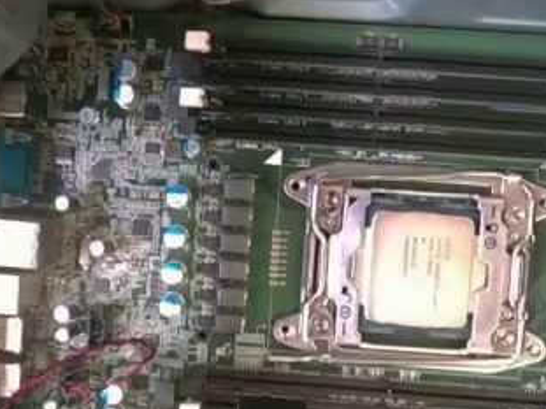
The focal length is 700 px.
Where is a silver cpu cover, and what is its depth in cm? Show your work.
Pixel: (416, 260)
Endpoints: (305, 260), (529, 275)
Apparent size = sqrt((529 - 305)^2 + (275 - 260)^2) = 225 px
Real size ≈ 8.2 cm
Depth = focal length * real size / apparent size = 700 * 8.2 / 225 = 25.5 cm
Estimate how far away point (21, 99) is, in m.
0.242
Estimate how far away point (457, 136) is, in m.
0.257
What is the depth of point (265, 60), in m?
0.260
